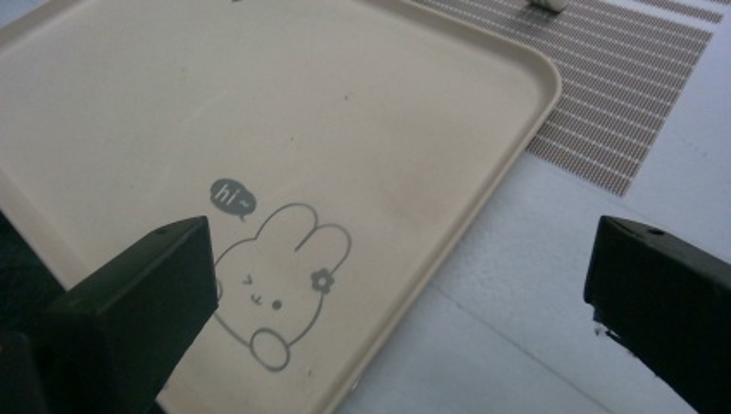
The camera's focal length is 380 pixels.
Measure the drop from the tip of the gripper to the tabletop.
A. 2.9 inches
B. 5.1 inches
A
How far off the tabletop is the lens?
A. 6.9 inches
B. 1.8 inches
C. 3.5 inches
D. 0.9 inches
A
